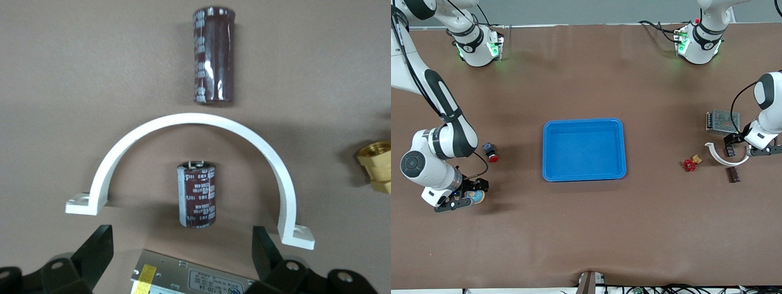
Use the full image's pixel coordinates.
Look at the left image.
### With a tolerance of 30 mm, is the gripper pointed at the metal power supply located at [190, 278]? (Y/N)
N

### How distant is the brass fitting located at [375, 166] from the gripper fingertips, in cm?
Approx. 15.2 cm

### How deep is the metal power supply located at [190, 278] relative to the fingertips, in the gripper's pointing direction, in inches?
Approx. 1.2 in

